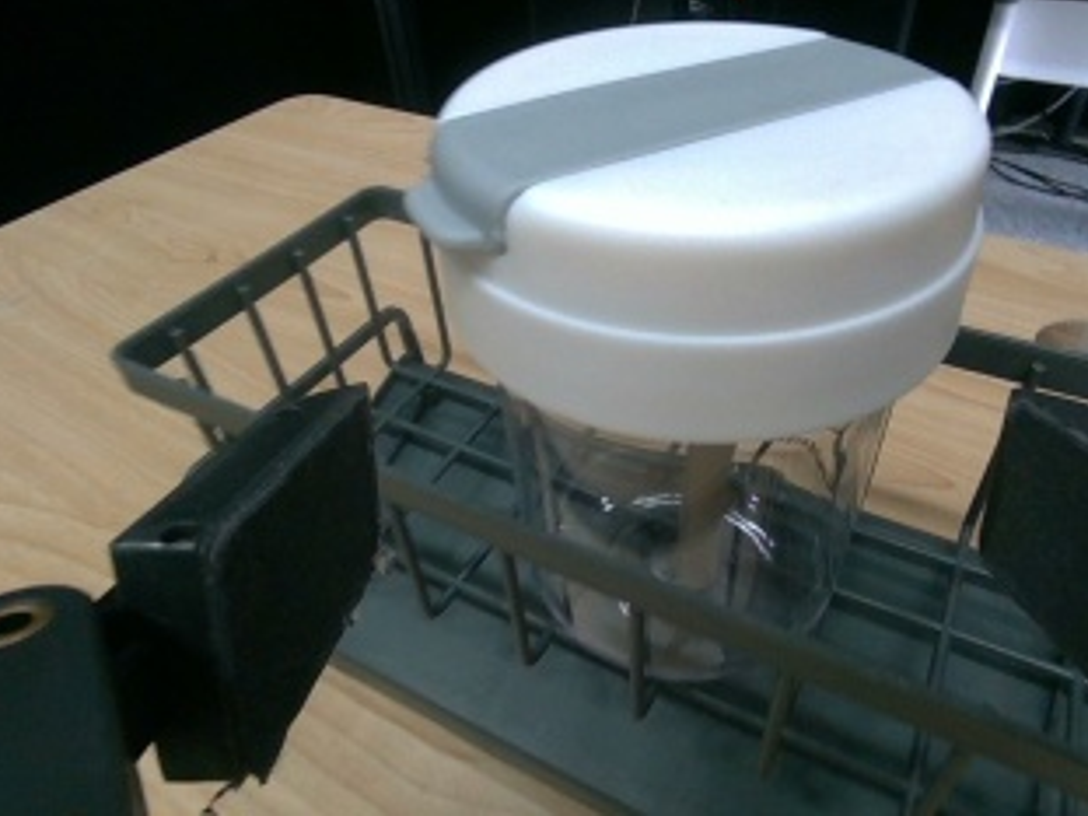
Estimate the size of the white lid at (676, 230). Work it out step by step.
Real size ≈ 7.6 cm
Endpoints: (406, 208), (974, 255)
Size in the image = sqrt((974 - 406)^2 + (255 - 208)^2) = 570 px
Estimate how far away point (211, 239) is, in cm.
41.5
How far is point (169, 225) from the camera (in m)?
0.428
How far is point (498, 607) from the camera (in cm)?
20.7
